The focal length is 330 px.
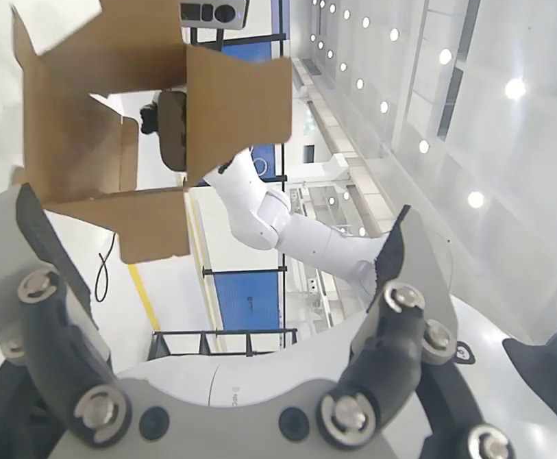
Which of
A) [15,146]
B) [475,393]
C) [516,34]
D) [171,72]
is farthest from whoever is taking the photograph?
[516,34]

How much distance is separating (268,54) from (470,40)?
3.122 metres

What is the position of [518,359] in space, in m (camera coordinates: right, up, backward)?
(0.301, -0.162, -0.458)

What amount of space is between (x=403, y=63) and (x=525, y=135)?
227.6cm

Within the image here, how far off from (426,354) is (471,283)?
524.7cm

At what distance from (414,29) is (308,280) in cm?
425.1

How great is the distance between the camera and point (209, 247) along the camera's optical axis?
4281mm

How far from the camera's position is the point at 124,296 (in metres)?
1.985

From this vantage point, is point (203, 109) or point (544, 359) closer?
point (203, 109)

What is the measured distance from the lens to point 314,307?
220.51 inches

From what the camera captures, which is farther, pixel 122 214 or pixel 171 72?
pixel 171 72

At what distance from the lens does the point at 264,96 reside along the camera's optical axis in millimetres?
136

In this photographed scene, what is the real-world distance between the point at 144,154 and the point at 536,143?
4.130m

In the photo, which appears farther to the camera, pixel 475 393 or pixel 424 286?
pixel 475 393

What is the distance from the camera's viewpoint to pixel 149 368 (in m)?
0.580

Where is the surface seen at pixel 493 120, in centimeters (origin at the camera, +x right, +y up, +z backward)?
(264.6, 134.3, -420.5)

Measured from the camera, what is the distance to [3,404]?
61 mm

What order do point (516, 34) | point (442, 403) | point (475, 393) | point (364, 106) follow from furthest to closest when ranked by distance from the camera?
point (364, 106)
point (516, 34)
point (475, 393)
point (442, 403)

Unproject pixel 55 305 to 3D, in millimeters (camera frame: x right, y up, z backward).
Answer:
(-51, -18, -70)

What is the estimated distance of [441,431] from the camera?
2.98 inches

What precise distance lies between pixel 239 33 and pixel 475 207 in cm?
379.0

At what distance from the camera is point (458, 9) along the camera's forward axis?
13.963ft

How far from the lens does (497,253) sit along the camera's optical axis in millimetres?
4439
